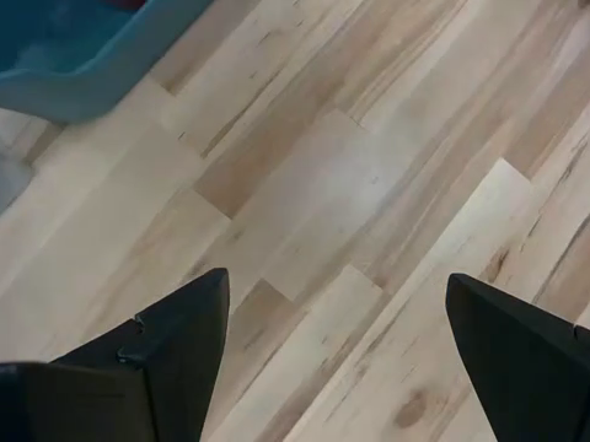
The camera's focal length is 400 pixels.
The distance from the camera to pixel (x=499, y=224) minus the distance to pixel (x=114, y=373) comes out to 252 mm.
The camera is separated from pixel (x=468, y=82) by 314 mm.
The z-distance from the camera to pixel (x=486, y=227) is 308 mm.
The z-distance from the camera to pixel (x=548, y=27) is 321 mm.
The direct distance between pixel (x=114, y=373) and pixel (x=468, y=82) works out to 334 mm.
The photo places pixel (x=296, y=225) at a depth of 300 mm.
